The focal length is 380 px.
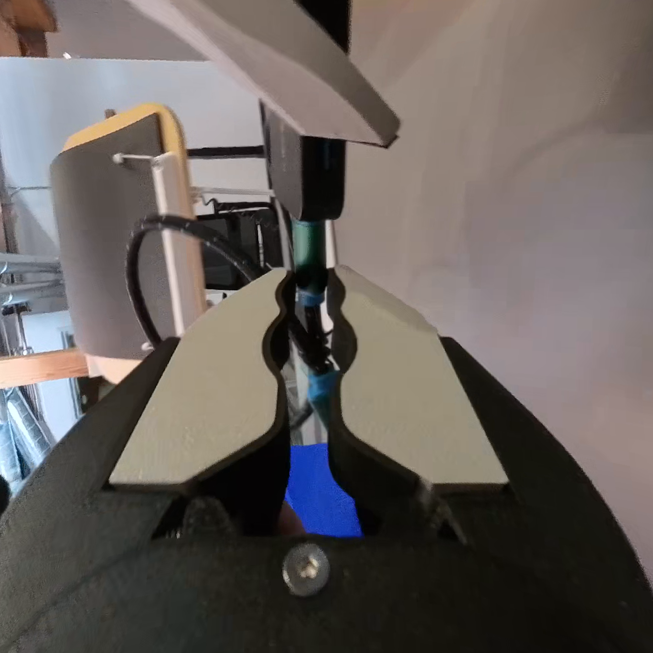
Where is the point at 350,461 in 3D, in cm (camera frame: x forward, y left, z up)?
(7.2, -0.4, -2.4)

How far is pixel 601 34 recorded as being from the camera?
124 mm

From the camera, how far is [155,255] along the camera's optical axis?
437 millimetres

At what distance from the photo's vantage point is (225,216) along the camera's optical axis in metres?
2.182

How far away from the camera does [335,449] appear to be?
0.251ft

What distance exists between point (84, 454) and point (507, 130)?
19.1 centimetres

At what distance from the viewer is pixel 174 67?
413.5 centimetres

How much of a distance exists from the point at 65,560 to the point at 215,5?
0.096 m

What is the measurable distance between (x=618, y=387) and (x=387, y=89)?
9.07 inches

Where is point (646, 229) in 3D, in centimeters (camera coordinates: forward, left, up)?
(12.4, -9.9, 3.1)

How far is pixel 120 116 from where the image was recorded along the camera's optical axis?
1.401ft

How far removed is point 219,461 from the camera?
67 mm

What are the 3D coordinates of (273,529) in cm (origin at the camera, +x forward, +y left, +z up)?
(11.7, 1.6, -5.9)

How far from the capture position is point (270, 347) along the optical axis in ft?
0.307

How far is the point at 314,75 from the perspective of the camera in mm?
76
